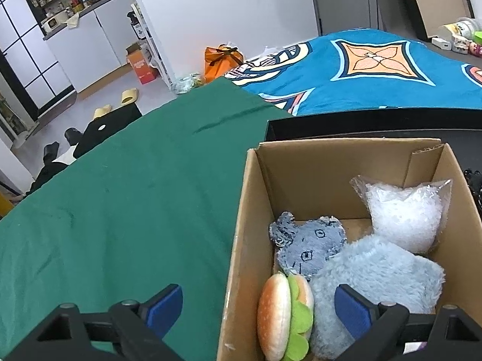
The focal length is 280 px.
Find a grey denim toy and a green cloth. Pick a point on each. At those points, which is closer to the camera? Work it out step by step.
Grey denim toy: at (309, 243), depth ~ 22.3 cm
Green cloth: at (110, 203), depth ~ 38.3 cm
Comparison: 22.3 < 38.3
Closer to the camera: grey denim toy
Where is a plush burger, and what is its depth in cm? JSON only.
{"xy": [282, 323], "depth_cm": 14.8}
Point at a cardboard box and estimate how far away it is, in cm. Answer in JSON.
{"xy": [248, 211], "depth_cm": 17.6}
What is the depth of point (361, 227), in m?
0.25
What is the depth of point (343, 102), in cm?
38.6
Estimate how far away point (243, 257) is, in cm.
16.2
